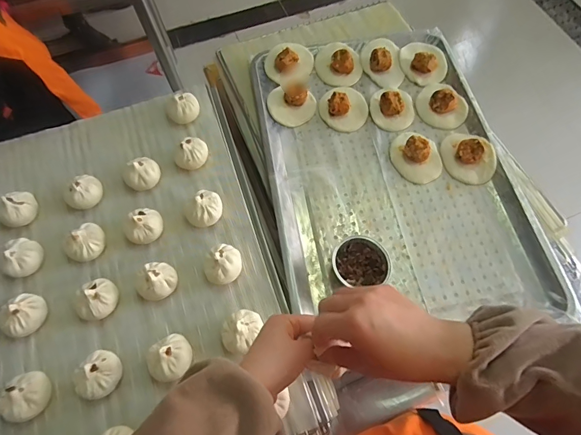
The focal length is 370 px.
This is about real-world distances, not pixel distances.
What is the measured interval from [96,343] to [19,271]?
151 millimetres

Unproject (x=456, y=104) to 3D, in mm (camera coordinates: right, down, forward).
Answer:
(293, -200, 647)

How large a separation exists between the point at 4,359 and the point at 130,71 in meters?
1.290

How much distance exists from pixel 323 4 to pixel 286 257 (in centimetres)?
167.1

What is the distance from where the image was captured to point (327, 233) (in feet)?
1.901

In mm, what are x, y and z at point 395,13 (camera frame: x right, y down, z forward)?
(213, -413, 743)

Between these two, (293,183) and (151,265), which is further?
(293,183)

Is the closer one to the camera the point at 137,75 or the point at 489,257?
the point at 489,257

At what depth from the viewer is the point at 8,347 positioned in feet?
1.688

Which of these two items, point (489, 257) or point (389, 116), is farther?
point (389, 116)

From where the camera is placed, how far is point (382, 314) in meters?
0.318

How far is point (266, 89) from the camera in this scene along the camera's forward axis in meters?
0.679

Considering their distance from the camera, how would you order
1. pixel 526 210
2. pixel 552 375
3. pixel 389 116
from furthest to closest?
pixel 389 116 → pixel 526 210 → pixel 552 375

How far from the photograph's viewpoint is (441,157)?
24.64 inches

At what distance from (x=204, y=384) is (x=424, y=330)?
185 millimetres

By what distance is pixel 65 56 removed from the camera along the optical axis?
5.595ft

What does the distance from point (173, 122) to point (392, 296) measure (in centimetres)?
48.2

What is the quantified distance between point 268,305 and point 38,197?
0.409 meters

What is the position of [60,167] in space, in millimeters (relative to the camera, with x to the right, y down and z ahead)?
(-383, -85, 629)

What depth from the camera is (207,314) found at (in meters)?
0.524

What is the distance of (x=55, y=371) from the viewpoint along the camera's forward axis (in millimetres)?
503

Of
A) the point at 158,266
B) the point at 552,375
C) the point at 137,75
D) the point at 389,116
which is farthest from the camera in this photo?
the point at 137,75

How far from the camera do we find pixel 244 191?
602 millimetres
